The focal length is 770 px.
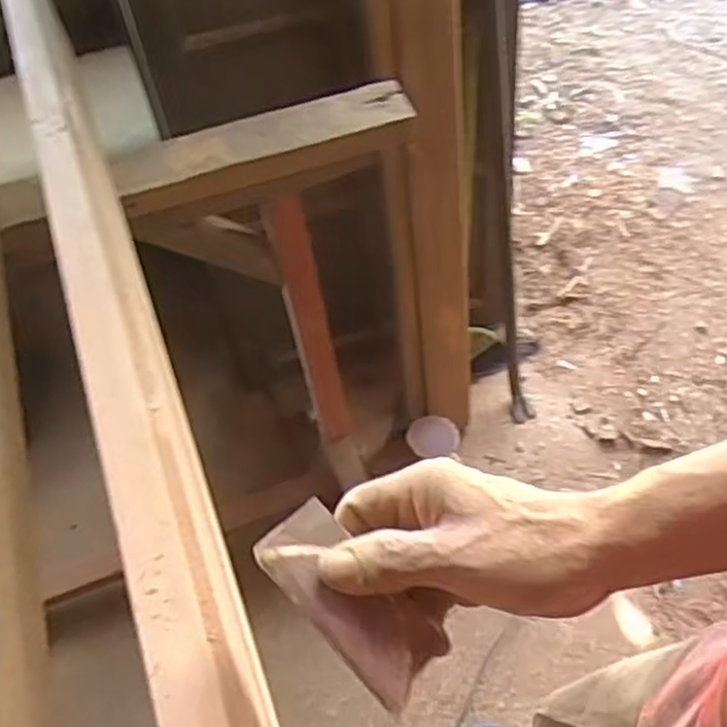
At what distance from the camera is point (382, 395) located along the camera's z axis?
5.285 ft

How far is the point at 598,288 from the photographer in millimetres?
1809

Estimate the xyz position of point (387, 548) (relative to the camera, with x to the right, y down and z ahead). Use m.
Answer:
(0.011, 0.082, 0.344)

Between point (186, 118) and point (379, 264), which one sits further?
point (379, 264)

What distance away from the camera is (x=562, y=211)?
199.2cm

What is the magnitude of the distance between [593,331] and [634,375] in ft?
0.501

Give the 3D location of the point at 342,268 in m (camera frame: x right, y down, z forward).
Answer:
(-0.040, -0.181, 1.472)

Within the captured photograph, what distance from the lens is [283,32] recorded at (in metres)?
1.208

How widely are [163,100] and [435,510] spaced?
1.106 m

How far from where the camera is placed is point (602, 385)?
1639 mm

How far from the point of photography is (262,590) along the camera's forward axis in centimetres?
133.4

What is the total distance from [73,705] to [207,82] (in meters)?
1.075

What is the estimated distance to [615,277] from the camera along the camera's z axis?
1822mm

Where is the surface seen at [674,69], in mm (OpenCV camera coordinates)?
(957, -904, 2376)

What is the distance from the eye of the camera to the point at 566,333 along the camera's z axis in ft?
5.740

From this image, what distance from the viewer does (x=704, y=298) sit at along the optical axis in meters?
1.758

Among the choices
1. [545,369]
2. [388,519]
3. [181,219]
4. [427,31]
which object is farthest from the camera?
[545,369]

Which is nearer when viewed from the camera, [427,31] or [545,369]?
[427,31]

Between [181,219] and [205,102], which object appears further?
[205,102]

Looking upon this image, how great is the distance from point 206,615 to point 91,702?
111.6 cm

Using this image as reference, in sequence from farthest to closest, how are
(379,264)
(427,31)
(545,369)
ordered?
(545,369)
(379,264)
(427,31)

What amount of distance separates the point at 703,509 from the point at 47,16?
0.859 meters

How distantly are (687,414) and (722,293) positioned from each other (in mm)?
360
